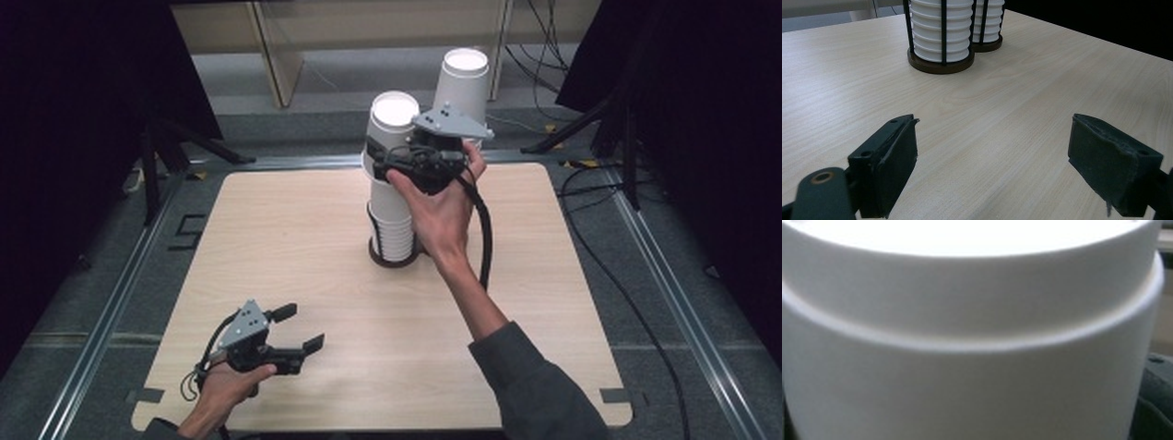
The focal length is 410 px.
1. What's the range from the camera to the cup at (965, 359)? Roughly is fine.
5 cm
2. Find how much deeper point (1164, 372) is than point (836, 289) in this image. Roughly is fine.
4 cm
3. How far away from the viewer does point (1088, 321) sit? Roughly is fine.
5 cm
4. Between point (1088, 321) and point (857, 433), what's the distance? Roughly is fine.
3 cm
